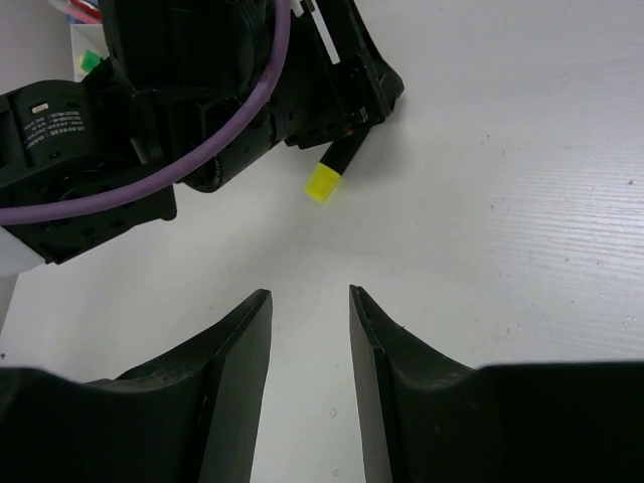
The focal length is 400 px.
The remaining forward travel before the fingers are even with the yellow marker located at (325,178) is 7.8 in.
